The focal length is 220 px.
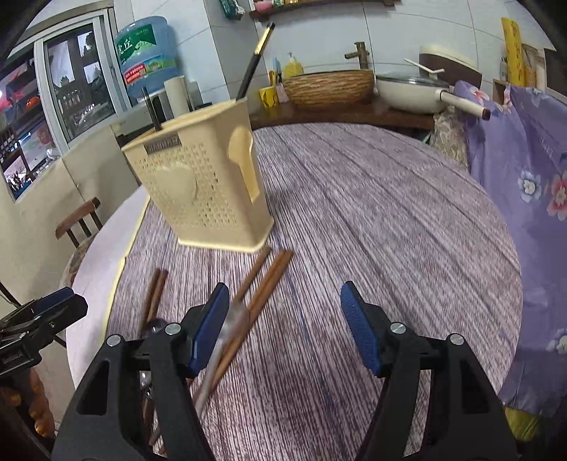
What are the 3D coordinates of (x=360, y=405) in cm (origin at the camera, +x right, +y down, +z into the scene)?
(5.4, 12.3, 10.8)

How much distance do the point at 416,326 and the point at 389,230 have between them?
116mm

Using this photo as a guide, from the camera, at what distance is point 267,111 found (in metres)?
0.872

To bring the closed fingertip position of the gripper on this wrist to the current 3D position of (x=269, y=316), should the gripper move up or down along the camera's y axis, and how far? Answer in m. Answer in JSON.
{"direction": "down", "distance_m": 0.040}

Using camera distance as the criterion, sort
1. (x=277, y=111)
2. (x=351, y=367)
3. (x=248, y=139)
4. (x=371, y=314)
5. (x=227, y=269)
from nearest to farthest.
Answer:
(x=371, y=314) < (x=351, y=367) < (x=248, y=139) < (x=227, y=269) < (x=277, y=111)

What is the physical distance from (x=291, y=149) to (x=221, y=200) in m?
0.299

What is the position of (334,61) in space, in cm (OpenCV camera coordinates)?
(25.7, -84.8, 84.3)

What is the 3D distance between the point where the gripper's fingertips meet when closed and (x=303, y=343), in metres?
0.062

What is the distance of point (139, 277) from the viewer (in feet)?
0.813

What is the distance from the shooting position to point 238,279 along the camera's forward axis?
0.219 metres

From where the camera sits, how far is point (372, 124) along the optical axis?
2.056ft

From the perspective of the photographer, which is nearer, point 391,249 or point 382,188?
point 391,249

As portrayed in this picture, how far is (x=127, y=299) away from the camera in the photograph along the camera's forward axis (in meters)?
0.219

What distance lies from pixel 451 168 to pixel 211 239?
1.328 ft

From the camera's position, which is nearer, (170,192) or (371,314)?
(371,314)

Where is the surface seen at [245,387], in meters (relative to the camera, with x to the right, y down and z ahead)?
(-0.030, 0.122, 0.134)

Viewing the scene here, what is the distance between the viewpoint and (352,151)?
0.391m

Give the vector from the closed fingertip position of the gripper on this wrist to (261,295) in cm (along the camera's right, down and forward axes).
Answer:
(-2.2, 2.5, 6.6)

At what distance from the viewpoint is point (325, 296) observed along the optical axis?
0.185 metres

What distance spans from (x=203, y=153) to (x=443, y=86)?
2.442 feet

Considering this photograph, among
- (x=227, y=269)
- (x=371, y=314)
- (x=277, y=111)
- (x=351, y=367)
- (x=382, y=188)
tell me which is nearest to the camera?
(x=371, y=314)

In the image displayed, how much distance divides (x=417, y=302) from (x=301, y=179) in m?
0.250

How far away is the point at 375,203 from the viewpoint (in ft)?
0.875

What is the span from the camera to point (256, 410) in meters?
0.119

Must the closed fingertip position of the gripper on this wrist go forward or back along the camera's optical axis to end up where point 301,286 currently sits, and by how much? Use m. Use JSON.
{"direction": "forward", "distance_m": 0.069}

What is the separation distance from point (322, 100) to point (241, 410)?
32.76 inches
